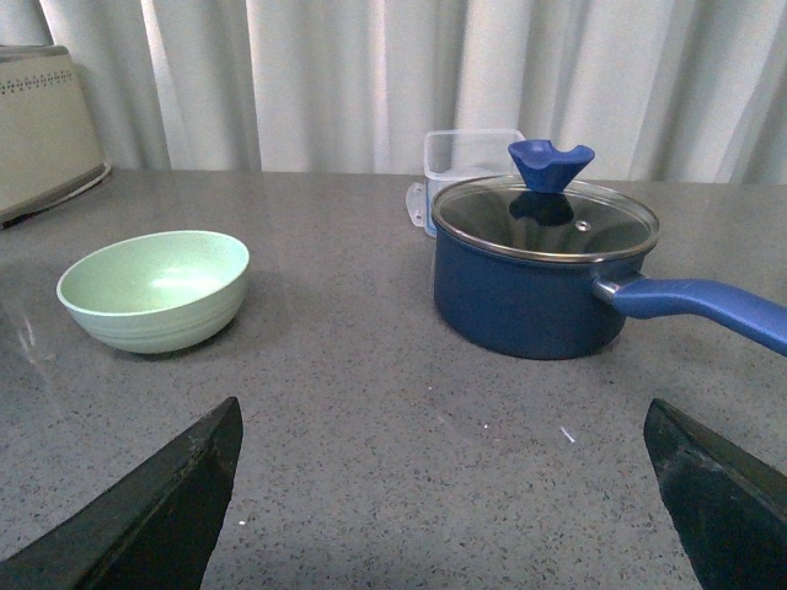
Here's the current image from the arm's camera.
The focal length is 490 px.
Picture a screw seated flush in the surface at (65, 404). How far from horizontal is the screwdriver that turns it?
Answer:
Around 90 degrees.
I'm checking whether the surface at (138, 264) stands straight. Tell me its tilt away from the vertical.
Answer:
Around 16 degrees.
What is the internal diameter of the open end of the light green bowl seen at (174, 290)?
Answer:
Around 0.13m.
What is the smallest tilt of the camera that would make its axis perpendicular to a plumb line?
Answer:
Around 30 degrees.
